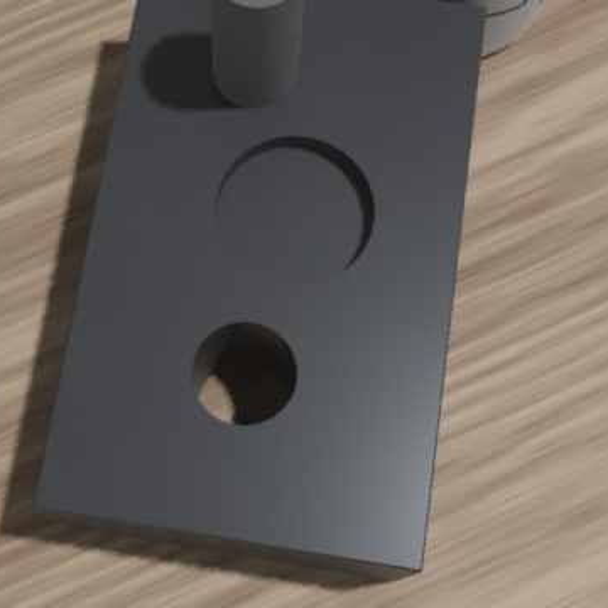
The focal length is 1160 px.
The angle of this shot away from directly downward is 16 deg.
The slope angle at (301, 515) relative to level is 0 deg.
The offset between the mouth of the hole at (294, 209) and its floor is 6 mm.
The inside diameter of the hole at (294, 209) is 36 mm.
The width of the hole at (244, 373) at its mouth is 23 mm.
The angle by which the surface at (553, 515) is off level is 0 deg.
